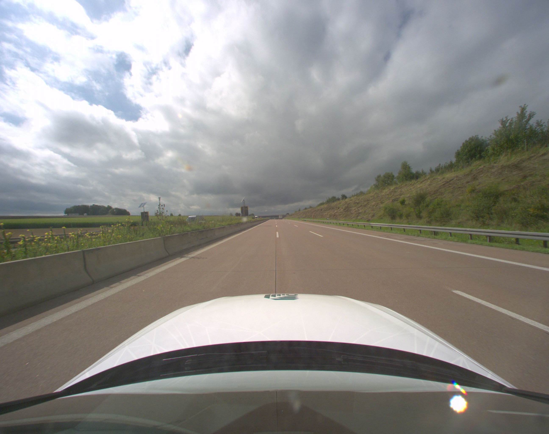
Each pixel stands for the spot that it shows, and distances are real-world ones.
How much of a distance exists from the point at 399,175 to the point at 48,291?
190 ft

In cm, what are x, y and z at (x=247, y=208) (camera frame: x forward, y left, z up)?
(3987, 597, 132)

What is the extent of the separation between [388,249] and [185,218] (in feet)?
38.8

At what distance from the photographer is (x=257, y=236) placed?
1662cm

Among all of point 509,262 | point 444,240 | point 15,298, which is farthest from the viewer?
point 444,240

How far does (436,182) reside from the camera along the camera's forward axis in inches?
1124

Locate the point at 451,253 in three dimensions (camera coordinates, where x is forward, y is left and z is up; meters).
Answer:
(8.01, -6.77, -1.45)

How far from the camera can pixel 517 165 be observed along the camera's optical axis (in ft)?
61.9

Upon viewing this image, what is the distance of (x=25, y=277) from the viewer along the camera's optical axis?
3.81 meters

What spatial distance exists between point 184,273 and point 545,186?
21.7 m

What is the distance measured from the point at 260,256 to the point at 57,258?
544 centimetres

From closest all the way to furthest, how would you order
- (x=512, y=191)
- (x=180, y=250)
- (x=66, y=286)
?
(x=66, y=286) → (x=180, y=250) → (x=512, y=191)

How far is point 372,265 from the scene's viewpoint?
20.4 feet

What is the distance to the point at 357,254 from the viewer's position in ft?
26.4

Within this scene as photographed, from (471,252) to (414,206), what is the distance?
19.2m

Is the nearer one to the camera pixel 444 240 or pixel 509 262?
pixel 509 262

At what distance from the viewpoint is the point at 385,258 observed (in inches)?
284

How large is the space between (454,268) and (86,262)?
31.7 ft

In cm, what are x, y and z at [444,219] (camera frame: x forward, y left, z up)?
(1815, -1466, -28)

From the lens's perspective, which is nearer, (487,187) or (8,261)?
(8,261)

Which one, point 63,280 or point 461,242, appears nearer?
point 63,280

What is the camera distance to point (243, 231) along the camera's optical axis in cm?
2248

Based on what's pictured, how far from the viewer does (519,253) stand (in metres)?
7.82
